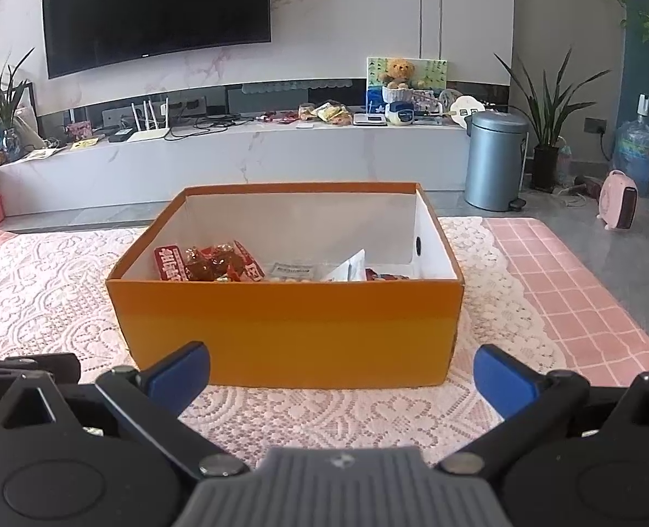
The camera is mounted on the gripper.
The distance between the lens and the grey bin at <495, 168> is 1.6 metres.
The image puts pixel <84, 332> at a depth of 0.4 metres.
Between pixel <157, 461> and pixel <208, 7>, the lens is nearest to pixel <157, 461>.
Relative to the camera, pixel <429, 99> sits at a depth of 1.7 metres.
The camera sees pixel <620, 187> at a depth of 1.4 metres.
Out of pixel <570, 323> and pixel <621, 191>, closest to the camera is pixel <570, 323>.
